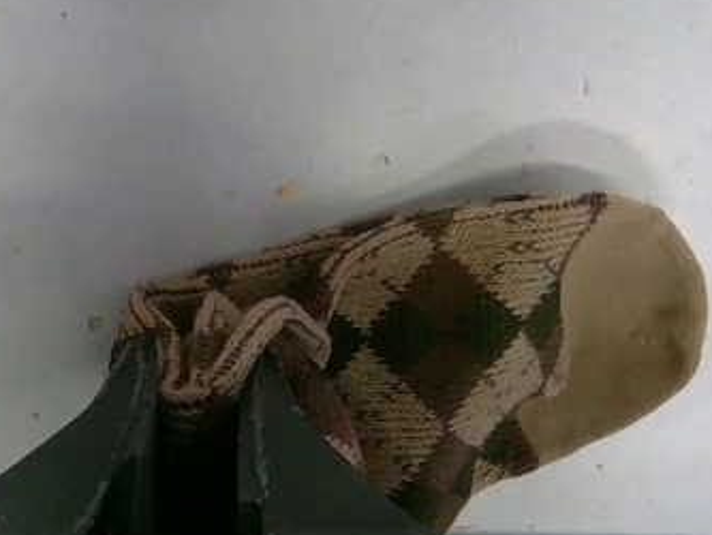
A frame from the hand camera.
Estimate depth: the point at 45,82. (in cm) Answer in a sentence.
=> From the look of it, the point at 45,82 is 12.6 centimeters from the camera.
Compare the point at 499,352 with the point at 39,75: which one is closer to the camera? Answer in a sentence.
=> Of the point at 499,352 and the point at 39,75, the shallower in depth is the point at 39,75.
Which one is more distant from the lens: the point at 246,334 or the point at 550,324? Answer in a sentence.
=> Looking at the point at 246,334 and the point at 550,324, the one further back is the point at 550,324.
How far does the camera sit from the point at 326,339 (cm)? Tell me briefly.
=> The depth of the point at 326,339 is 15.7 centimeters.
What is the distance between the camera and the point at 37,379 (cm)? Tell me briefly.
=> The point at 37,379 is at a depth of 15.3 centimeters.
What distance is there between the point at 550,324 and the point at 246,334 (cm)? Answer in a sentence.
=> The point at 550,324 and the point at 246,334 are 7.2 centimeters apart.
Estimate how far the point at 326,339 lies from the point at 39,75 in the physical scene. (in cm) Answer in a sentence.
=> The Euclidean distance from the point at 39,75 to the point at 326,339 measures 6.9 centimeters.
Estimate the real-world distance between the point at 37,379 and the point at 499,352. (in cm) Answer in a sentence.
=> The point at 37,379 and the point at 499,352 are 9.1 centimeters apart.
